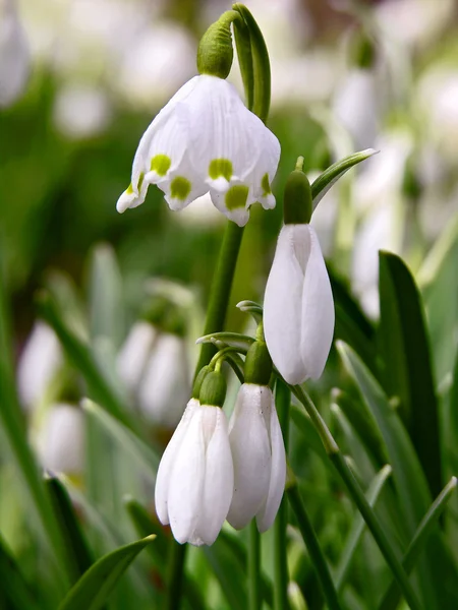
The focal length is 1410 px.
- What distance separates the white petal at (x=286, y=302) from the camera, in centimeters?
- 21.4 centimeters.
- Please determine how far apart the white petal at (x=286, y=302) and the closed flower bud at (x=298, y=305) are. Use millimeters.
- 2 millimeters.
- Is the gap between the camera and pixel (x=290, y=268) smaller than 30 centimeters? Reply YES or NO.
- YES.
